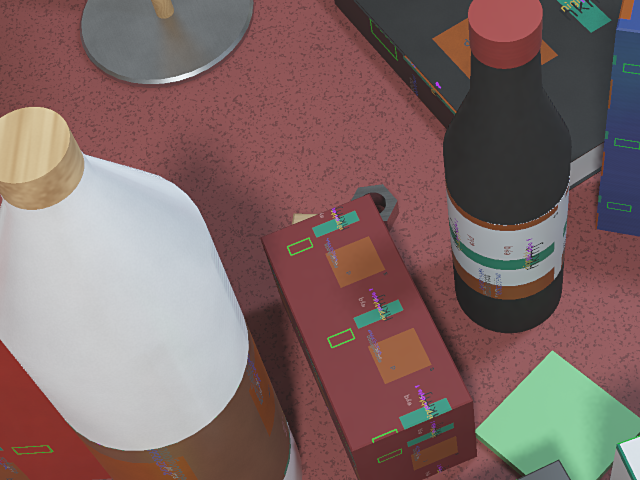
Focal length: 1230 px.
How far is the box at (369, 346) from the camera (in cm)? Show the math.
True size: about 6.4 cm
Endpoints: (312, 370), (432, 320)
Size in pixels = sqrt((432 - 312)^2 + (370 - 320)^2) = 130 px
Distance = focal length * true size / size in pixels = 1230 * 6.4 / 130 = 60.6 cm
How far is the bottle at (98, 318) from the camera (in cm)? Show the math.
True size: about 8.5 cm
Endpoints: (13, 354), (223, 268)
Size in pixels = sqrt((223 - 13)^2 + (354 - 268)^2) = 227 px
Distance = focal length * true size / size in pixels = 1230 * 8.5 / 227 = 46.1 cm
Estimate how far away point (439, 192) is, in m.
0.735
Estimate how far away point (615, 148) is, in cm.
63.6
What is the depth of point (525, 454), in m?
0.638
